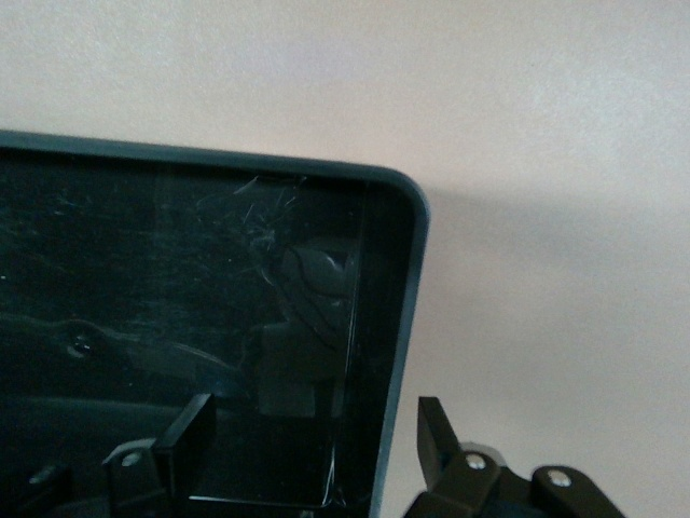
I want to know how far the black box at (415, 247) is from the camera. Approximately 118 millimetres.
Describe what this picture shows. A shiny, scratched black tray or box with a rounded corner sits on a plain pale surface, with the black fingers of a gripper at the bottom edge.
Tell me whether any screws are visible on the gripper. Yes, there are screws visible.
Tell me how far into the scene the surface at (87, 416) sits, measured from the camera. Approximately 253 millimetres.
